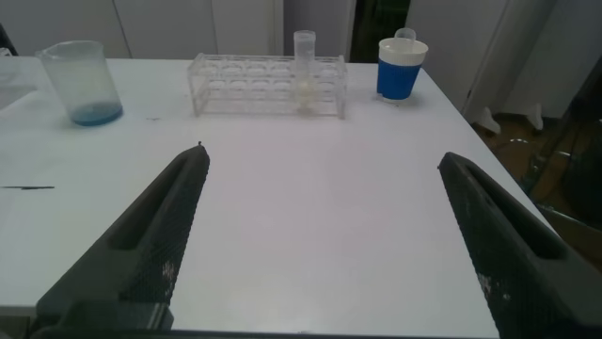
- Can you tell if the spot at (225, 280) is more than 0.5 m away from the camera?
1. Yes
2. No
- 2
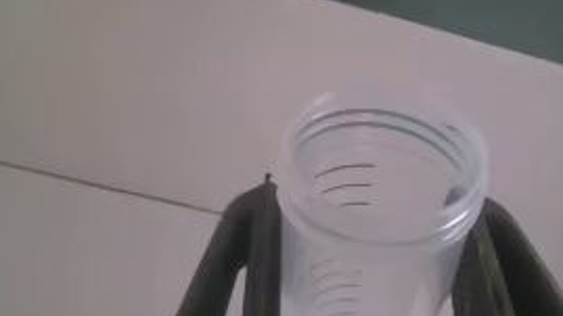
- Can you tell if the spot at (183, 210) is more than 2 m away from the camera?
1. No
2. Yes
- 1
